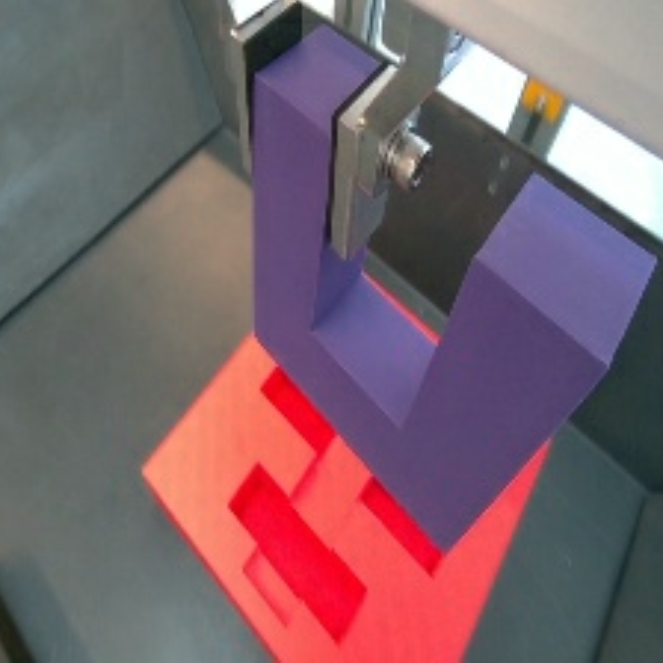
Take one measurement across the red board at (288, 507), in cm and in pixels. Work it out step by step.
Actual span ~ 25.1 cm
Edge pixels: (156, 456), (490, 586)
Span in pixels = sqrt((490 - 156)**2 + (586 - 456)**2) = 358 px
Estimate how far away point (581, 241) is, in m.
0.10
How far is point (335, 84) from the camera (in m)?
0.13
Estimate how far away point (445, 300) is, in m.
0.47
